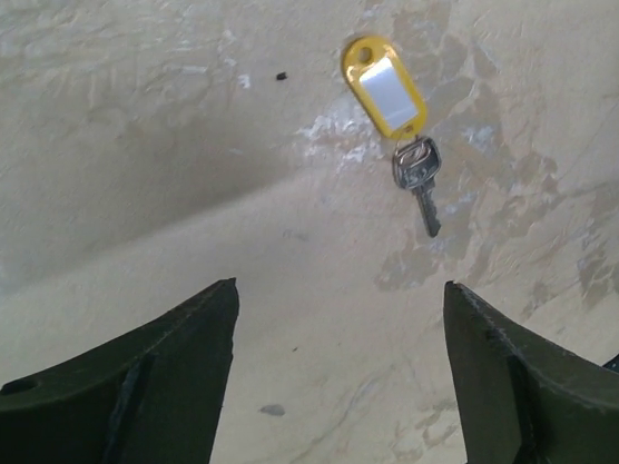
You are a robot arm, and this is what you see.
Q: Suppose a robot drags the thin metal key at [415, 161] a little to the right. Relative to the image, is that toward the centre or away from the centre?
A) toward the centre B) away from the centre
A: B) away from the centre
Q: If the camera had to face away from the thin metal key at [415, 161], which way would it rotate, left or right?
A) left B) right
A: A) left
